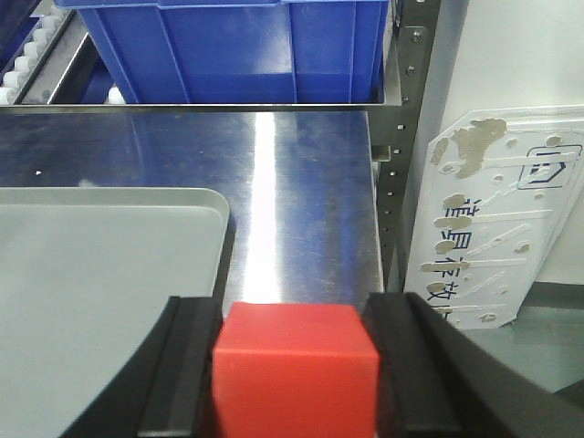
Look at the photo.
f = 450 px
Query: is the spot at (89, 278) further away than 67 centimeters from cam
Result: No
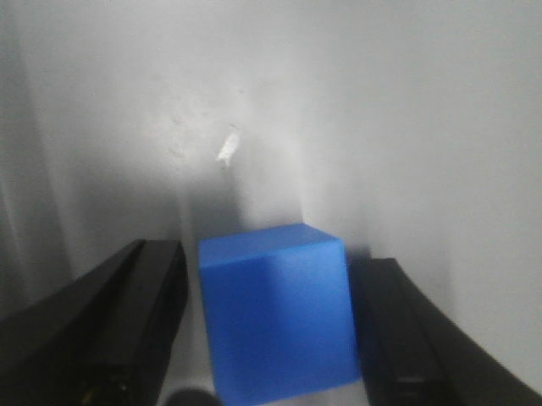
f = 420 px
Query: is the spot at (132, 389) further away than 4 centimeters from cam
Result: Yes
